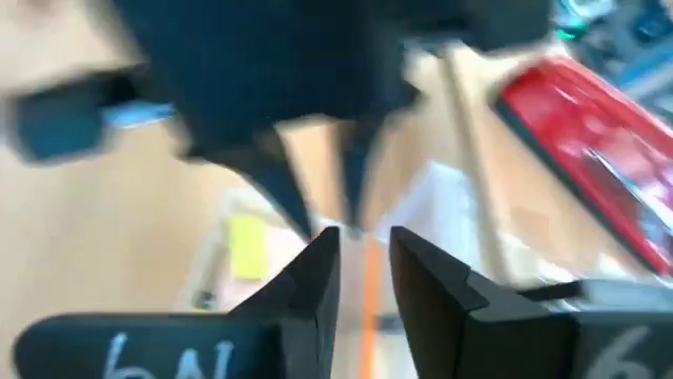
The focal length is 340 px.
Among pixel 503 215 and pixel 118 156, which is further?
pixel 118 156

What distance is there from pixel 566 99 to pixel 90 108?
0.818 feet

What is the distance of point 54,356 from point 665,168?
0.959 feet

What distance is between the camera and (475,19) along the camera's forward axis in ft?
0.346

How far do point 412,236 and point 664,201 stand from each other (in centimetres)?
23.1

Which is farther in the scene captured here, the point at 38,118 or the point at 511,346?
the point at 38,118

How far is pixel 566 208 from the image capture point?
0.219 metres

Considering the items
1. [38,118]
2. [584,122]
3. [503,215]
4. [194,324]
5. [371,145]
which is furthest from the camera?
[584,122]

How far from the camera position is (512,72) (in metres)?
0.249

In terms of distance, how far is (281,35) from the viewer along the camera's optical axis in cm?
7.0

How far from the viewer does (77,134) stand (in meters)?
0.107

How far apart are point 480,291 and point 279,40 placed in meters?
0.064

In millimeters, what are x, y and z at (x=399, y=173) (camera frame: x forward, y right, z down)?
(373, 72, -18)

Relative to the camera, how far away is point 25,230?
0.204 meters

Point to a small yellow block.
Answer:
(248, 245)

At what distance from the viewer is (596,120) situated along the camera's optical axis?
210 mm

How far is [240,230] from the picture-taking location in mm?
265

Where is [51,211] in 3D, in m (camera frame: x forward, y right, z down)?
(0.213, -0.179, 0.014)
